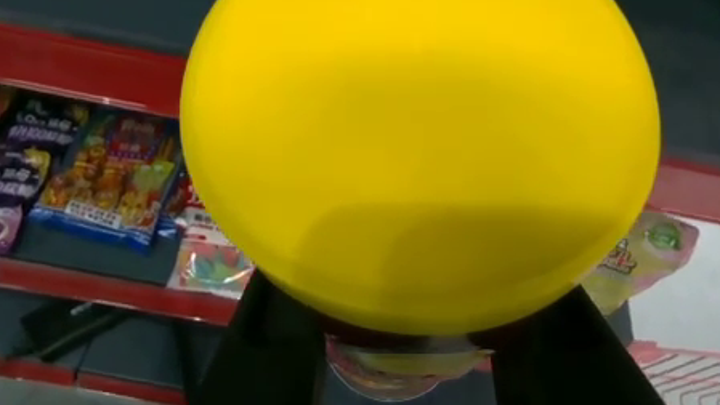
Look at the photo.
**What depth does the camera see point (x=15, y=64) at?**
35.2 cm

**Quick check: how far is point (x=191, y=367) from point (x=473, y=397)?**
54.6 cm

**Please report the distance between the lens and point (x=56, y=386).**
103.9 cm

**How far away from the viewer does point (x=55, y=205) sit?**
69.2 cm

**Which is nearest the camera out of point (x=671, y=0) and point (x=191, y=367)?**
Point (x=671, y=0)

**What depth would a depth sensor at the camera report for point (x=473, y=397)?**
101.8 cm

